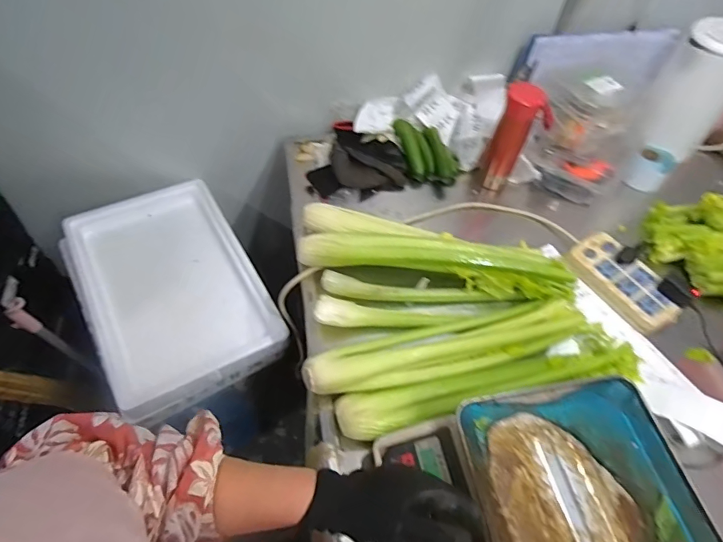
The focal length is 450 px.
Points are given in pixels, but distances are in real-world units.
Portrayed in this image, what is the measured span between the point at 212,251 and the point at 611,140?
2.752ft

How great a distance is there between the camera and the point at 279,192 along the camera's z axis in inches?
42.54

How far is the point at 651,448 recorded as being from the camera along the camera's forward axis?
533 mm

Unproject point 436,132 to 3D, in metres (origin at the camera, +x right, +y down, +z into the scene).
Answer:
(0.153, -0.281, 0.929)

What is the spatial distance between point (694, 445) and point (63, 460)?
29.02 inches

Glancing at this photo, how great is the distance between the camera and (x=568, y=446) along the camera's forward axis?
0.529 meters

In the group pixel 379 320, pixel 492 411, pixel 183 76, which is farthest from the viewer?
pixel 183 76

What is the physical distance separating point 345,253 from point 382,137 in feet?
1.047

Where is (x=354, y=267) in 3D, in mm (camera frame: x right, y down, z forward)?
(-13, -6, 741)

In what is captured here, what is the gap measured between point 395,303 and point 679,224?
54.8 centimetres

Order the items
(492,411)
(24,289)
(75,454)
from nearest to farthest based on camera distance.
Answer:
(75,454) → (492,411) → (24,289)

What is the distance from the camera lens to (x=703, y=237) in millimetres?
817

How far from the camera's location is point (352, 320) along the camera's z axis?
2.254ft

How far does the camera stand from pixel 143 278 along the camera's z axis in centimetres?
90.7

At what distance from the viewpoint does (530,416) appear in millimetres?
544

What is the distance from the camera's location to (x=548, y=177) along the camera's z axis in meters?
0.914

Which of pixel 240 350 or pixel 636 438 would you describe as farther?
pixel 240 350

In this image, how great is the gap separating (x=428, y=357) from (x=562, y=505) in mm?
224

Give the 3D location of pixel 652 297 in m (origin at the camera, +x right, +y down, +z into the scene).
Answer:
(0.470, 0.044, 0.745)

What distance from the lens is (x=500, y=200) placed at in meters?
0.957

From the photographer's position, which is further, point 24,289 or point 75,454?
point 24,289

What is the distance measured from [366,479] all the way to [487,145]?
68.0cm

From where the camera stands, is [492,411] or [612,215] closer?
[492,411]
